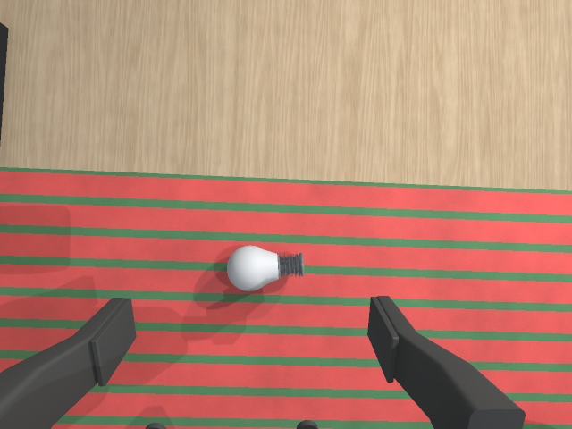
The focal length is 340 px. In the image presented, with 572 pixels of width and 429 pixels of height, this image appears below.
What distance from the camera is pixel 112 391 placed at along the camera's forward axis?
0.235m

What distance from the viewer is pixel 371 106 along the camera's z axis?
3.116 ft

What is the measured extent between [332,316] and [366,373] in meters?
0.047

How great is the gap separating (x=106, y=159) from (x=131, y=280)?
0.804 metres

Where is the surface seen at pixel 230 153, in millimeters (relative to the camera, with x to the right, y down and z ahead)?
(-155, -169, 931)

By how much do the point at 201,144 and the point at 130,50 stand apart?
0.328m

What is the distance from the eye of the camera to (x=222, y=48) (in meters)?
0.941

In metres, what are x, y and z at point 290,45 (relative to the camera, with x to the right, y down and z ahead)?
(0.011, -0.477, 0.948)

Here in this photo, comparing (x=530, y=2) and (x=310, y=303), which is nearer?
(x=310, y=303)

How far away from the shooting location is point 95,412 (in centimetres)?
23.4

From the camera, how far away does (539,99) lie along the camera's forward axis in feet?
3.173

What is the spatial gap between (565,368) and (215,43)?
3.269 ft

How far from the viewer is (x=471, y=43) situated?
3.171ft

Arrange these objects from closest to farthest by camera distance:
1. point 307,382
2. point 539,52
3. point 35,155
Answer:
point 307,382 → point 35,155 → point 539,52

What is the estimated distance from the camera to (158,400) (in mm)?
236

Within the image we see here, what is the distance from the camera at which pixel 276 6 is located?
951 millimetres

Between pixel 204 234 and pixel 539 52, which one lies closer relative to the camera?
pixel 204 234
